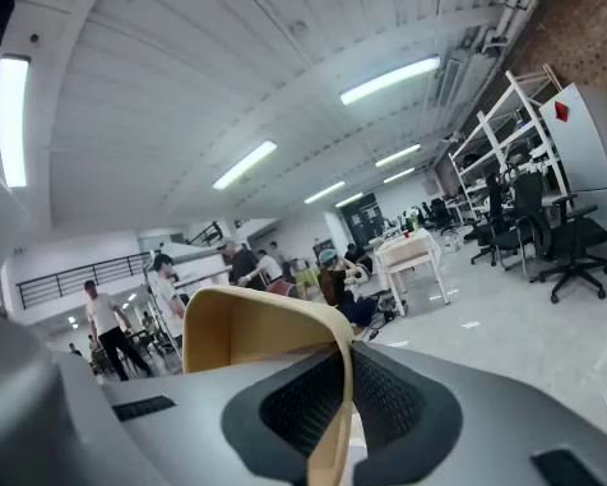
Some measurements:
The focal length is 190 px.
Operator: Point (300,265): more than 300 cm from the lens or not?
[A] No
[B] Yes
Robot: [B]
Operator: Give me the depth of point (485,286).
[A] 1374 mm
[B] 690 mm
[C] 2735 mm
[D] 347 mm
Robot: [A]
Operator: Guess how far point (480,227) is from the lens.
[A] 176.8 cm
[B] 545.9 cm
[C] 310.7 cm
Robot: [A]
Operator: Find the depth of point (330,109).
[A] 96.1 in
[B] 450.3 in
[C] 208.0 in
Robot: [A]
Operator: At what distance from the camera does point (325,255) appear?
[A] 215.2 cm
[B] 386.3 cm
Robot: [A]
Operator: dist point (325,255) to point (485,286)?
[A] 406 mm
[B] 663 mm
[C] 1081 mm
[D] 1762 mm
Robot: [D]
